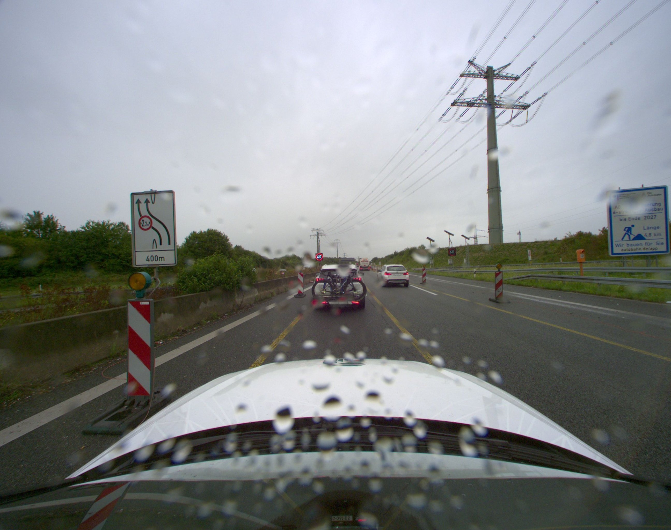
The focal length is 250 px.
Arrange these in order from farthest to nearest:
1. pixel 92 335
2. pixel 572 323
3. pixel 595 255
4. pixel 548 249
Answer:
pixel 548 249 > pixel 595 255 > pixel 572 323 > pixel 92 335

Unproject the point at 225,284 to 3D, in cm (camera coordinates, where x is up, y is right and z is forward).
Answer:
(-67, -374, 818)

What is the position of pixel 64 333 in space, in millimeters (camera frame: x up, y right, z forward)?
(-1022, -4100, 3738)

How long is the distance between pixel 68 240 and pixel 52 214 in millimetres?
11352

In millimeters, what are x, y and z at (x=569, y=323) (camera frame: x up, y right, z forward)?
(-1449, 5652, 6178)

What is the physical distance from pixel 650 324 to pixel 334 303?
299 inches

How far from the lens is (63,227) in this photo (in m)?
49.5

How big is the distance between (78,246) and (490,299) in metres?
62.1

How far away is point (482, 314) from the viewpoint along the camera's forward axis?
7290mm

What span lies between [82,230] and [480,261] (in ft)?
272

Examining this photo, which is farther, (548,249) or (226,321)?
(548,249)

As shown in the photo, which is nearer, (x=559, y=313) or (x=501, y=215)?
(x=559, y=313)

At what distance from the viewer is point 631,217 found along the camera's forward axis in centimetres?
1586

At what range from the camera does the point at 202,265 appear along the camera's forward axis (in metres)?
8.36

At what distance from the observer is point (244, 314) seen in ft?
26.2

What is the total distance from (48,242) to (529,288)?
66.9 metres

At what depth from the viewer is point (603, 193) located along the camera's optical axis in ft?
53.9

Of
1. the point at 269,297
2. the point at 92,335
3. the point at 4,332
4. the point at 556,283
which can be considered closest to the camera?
the point at 4,332

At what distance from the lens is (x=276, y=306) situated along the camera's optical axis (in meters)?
9.52

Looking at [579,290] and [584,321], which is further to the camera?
[579,290]

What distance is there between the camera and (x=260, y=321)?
6.94 meters

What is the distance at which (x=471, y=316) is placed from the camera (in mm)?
7198

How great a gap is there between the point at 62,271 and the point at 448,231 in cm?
6386
